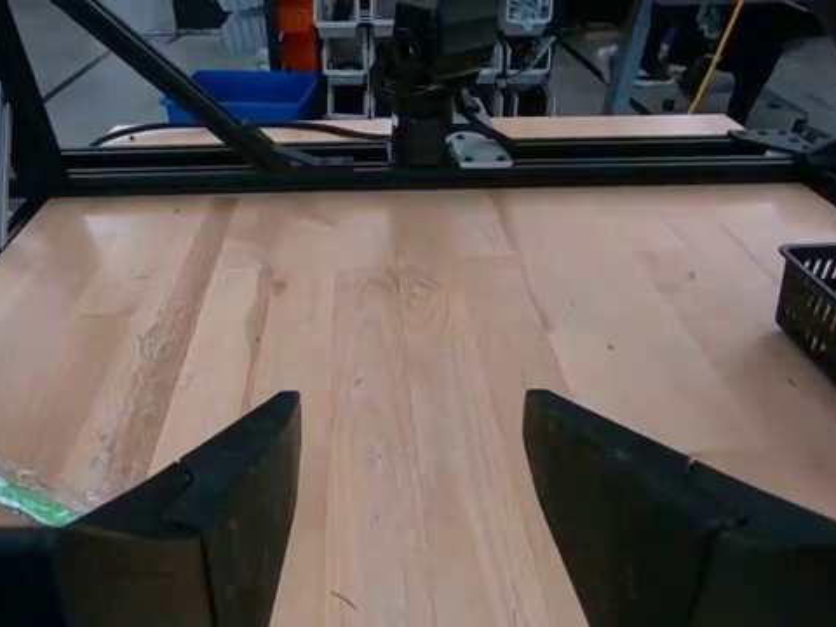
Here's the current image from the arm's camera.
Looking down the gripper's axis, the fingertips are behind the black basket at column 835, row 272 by 246 mm.
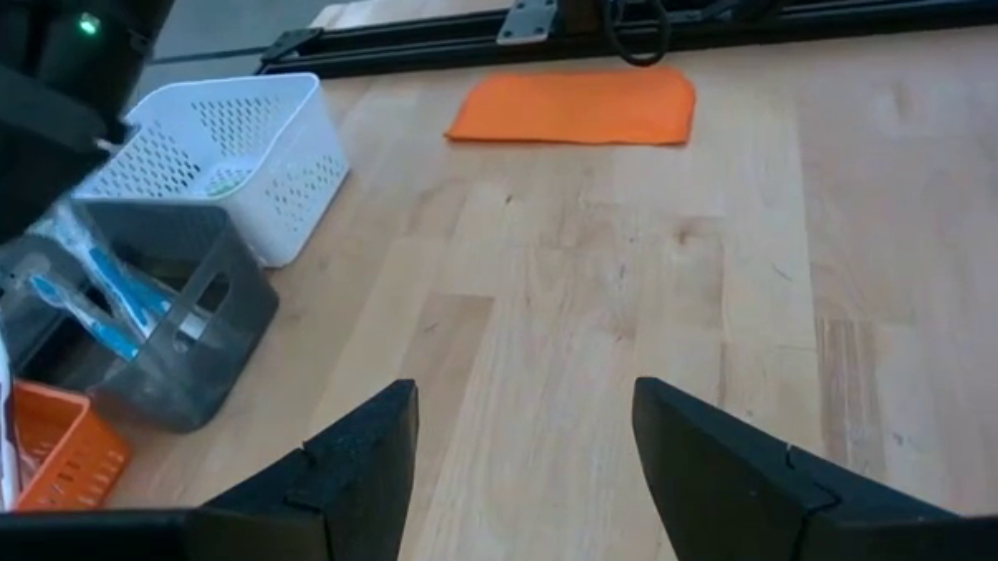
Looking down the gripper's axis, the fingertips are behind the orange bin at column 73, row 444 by 165 mm.
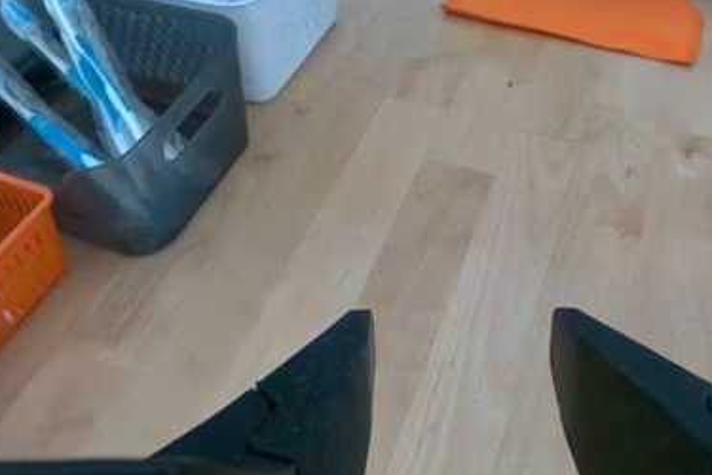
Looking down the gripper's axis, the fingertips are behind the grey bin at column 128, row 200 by 212 mm.
